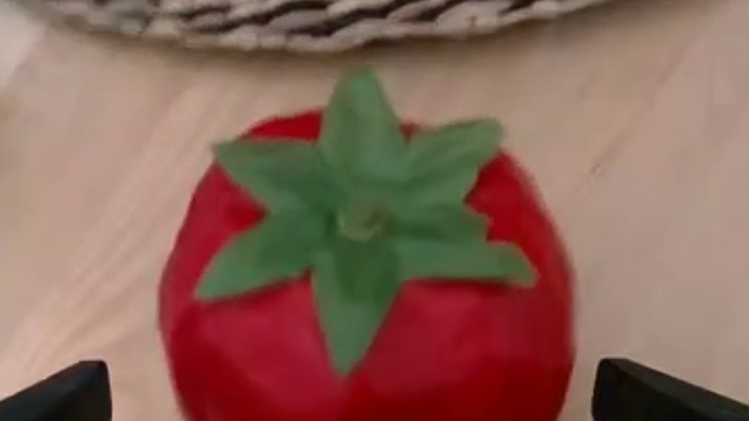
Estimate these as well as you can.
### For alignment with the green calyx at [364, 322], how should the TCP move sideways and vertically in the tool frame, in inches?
0.0 inches right, then 0.8 inches up

